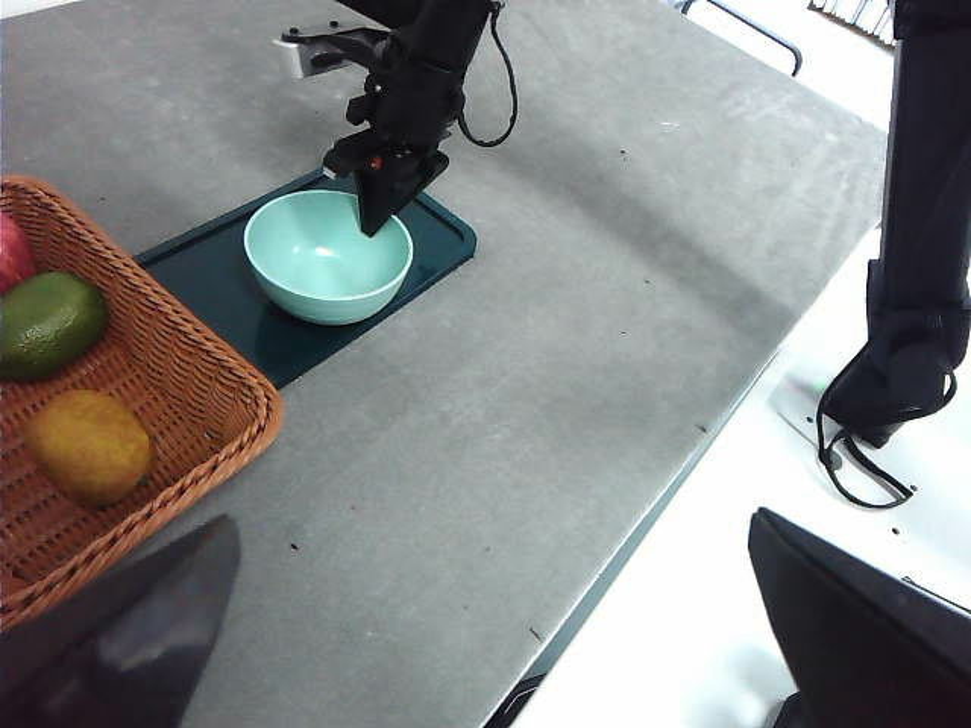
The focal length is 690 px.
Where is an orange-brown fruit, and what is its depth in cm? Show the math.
Position in the image: (88, 445)
Edges: (52, 399), (132, 491)
Size in the image = √((132 - 52)² + (491 - 399)²) = 122 px
Actual size ≈ 6.9 cm
Distance from the camera = focal length × actual size / size in the image = 690 × 6.9 / 122 = 39.0 cm
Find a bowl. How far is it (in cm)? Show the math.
Position in the image: (326, 255)
Edges: (251, 217), (396, 292)
Size in the image = √((396 - 251)² + (292 - 217)²) = 163 px
Actual size ≈ 12.2 cm
Distance from the camera = focal length × actual size / size in the image = 690 × 12.2 / 163 = 51.6 cm
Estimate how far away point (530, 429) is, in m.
0.518
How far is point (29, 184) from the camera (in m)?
0.481
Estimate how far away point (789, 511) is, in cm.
51.8
